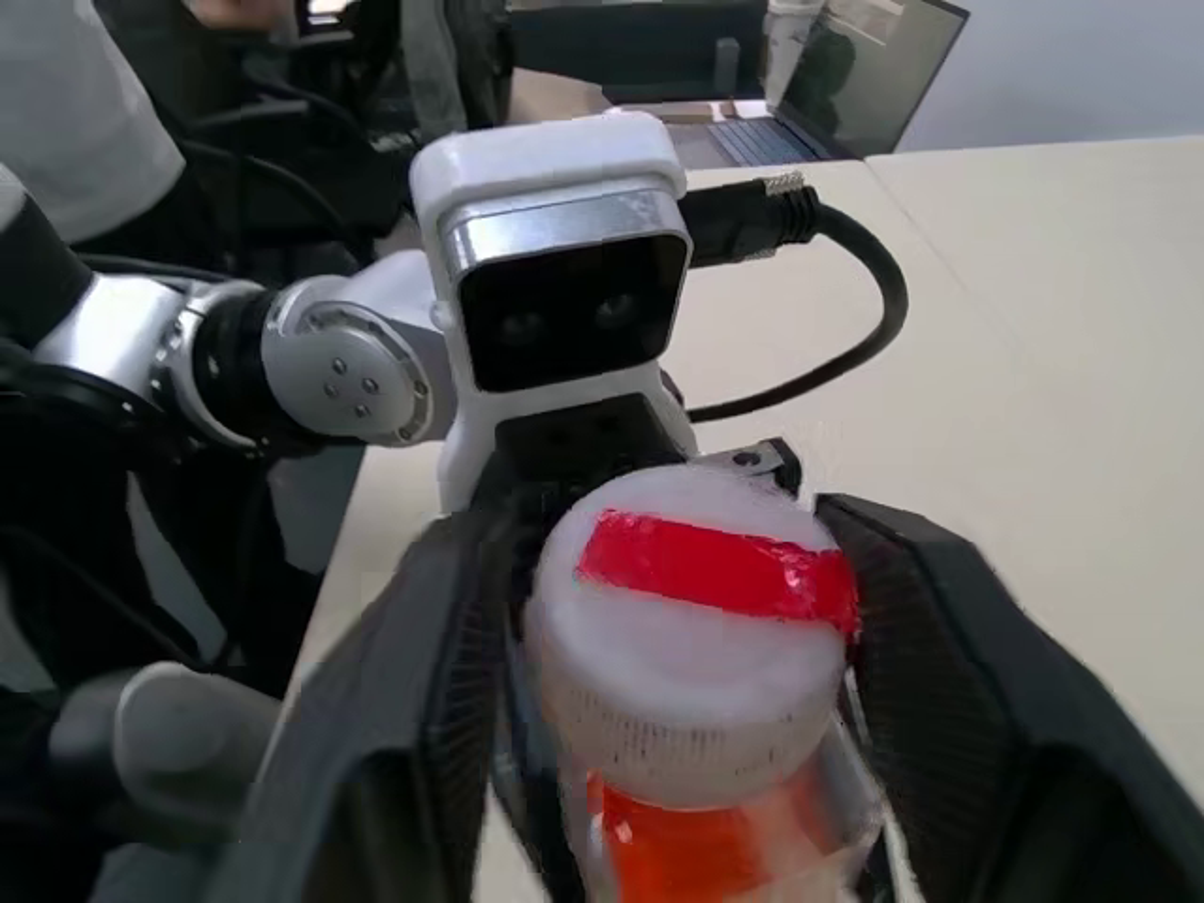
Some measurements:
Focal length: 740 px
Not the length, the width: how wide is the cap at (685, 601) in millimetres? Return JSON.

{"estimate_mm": 36}

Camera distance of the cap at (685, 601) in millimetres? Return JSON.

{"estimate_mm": 85}

